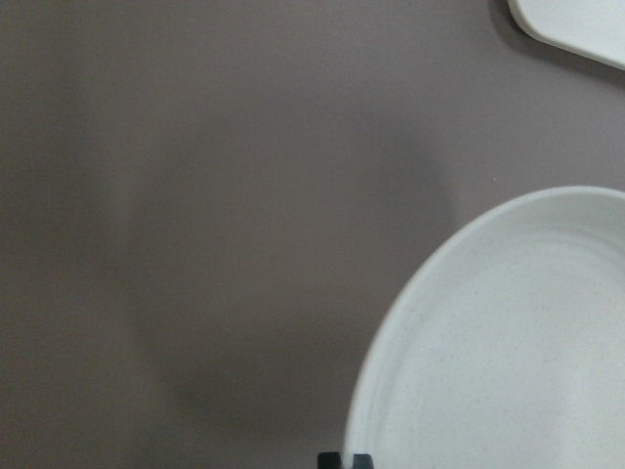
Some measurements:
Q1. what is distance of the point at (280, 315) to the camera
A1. approx. 25.1 centimetres

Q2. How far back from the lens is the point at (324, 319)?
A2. approx. 26.0 centimetres

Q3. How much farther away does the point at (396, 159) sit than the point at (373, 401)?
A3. approx. 10.4 centimetres

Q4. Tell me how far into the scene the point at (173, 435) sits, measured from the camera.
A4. approx. 23.2 centimetres

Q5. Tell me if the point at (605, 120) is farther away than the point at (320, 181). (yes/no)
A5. yes

